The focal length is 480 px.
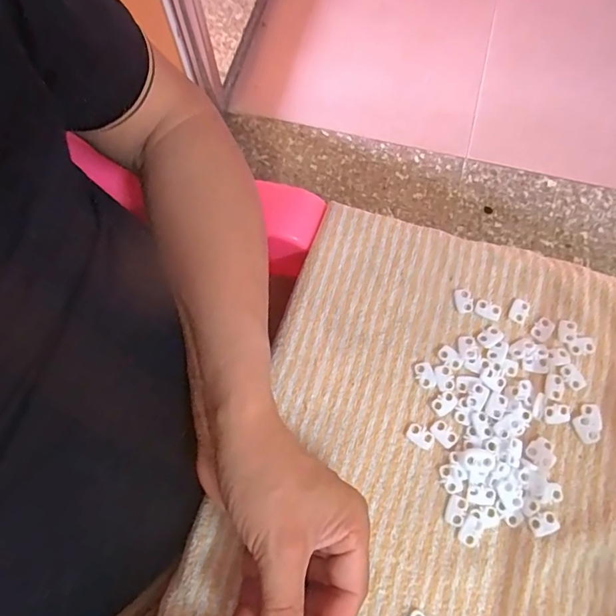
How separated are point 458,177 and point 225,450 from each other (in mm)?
853

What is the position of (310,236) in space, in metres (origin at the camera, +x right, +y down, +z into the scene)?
(0.002, -0.057, 0.381)

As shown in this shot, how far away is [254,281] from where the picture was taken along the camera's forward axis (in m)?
0.305

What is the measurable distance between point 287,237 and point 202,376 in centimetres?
14.0

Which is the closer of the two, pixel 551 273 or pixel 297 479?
pixel 297 479

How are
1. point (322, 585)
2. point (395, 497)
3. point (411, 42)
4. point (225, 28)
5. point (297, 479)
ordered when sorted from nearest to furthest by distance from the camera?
point (297, 479), point (322, 585), point (395, 497), point (225, 28), point (411, 42)

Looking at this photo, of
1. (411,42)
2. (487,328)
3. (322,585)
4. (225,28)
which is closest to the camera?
(322,585)

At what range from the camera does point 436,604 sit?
29.6 centimetres

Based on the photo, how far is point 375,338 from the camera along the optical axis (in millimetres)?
350

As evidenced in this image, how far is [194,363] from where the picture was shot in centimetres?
29.5

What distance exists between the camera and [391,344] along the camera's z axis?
34.8 centimetres

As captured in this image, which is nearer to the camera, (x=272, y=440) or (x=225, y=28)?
(x=272, y=440)

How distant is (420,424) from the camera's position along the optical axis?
1.079 ft

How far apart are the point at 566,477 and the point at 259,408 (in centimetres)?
21.4

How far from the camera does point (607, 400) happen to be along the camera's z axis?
33.5 cm

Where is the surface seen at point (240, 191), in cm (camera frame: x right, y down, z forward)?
(-4.6, -7.9, 32.3)

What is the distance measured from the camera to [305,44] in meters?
1.354

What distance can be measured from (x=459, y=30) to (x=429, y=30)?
0.325 ft

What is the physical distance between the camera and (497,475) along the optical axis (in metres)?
0.313

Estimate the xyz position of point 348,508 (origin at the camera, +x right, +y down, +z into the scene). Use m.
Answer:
(0.022, 0.112, 0.266)

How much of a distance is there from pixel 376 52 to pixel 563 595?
124.2cm

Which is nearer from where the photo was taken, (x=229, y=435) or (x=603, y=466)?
(x=229, y=435)

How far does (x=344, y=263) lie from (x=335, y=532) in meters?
0.192
